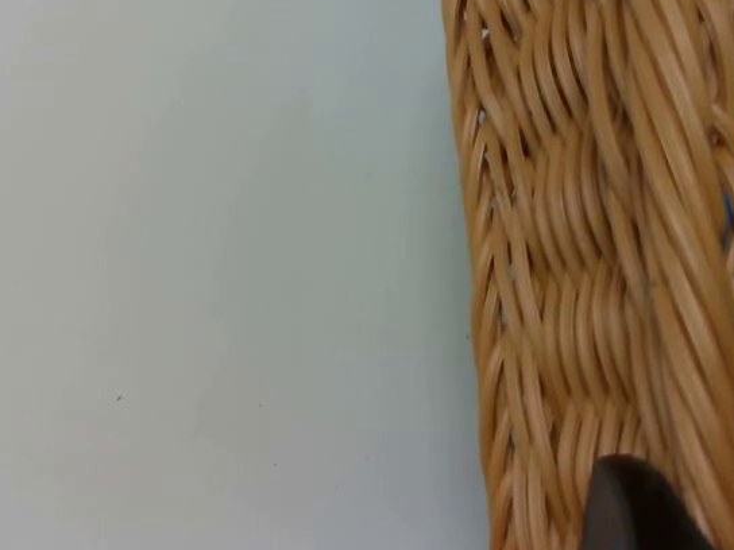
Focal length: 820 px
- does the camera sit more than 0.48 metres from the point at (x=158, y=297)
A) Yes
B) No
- B)
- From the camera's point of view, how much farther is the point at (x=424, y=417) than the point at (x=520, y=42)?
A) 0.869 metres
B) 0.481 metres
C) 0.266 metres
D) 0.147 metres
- D)
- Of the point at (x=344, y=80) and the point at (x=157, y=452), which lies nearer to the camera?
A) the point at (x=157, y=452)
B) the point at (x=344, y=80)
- A)
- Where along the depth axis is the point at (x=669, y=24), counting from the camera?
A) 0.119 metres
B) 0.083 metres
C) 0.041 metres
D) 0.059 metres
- A)
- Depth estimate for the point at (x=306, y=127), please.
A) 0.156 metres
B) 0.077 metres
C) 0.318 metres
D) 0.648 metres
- C)
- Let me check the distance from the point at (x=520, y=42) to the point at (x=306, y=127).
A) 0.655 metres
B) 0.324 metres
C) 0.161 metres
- C)
